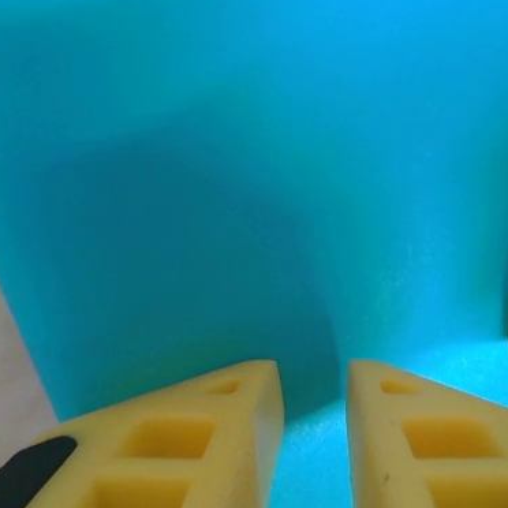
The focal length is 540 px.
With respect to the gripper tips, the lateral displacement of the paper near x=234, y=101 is 1.1 centimeters left.
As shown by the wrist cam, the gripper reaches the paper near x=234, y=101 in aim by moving up.
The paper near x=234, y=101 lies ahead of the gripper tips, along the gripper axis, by 0.7 centimeters.
